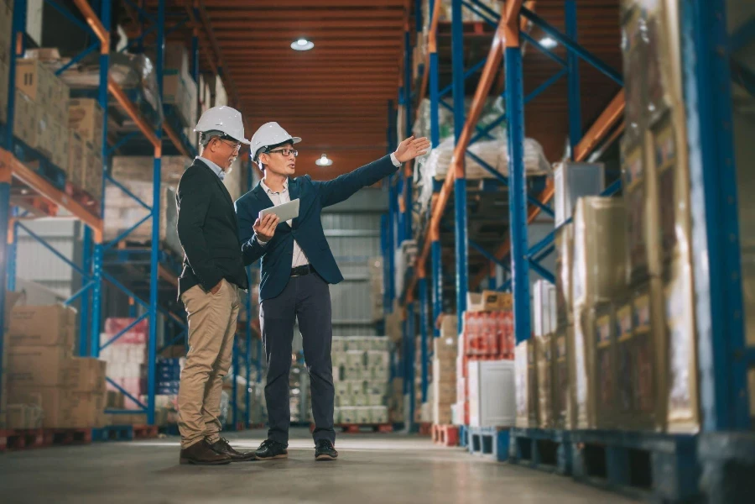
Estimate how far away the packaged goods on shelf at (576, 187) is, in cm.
458.2
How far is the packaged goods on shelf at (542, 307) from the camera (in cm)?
509.8
